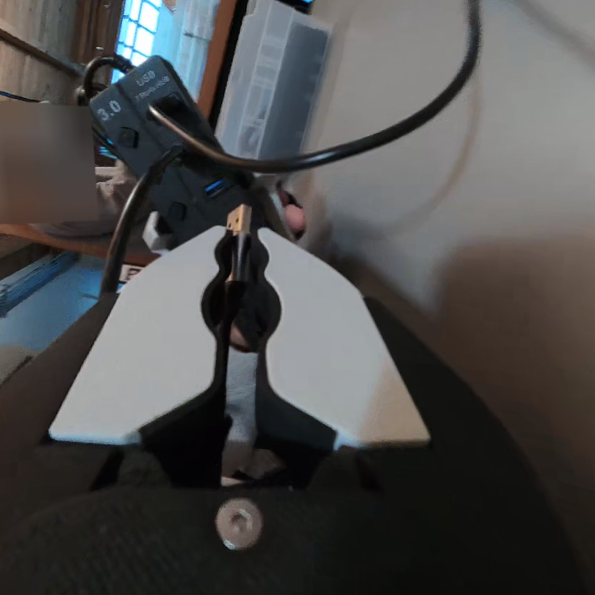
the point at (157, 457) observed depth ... 6.8 centimeters
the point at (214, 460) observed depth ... 16.9 centimeters
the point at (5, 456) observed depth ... 5.8 centimeters
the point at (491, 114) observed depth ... 14.3 centimeters
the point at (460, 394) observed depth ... 8.1 centimeters
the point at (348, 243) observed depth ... 24.7 centimeters
